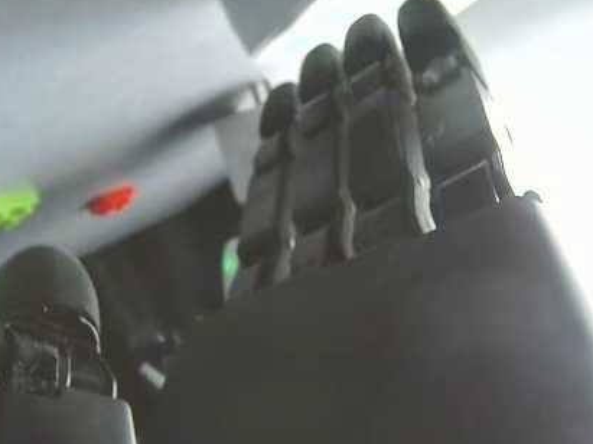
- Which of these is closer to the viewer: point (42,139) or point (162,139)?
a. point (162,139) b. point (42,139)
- b. point (42,139)
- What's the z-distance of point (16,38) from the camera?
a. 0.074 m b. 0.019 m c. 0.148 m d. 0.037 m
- c. 0.148 m
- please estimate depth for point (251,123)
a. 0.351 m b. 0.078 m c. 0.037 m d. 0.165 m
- a. 0.351 m
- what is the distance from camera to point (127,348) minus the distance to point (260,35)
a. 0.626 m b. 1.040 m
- a. 0.626 m
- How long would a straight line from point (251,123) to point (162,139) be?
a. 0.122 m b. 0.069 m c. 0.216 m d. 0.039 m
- b. 0.069 m
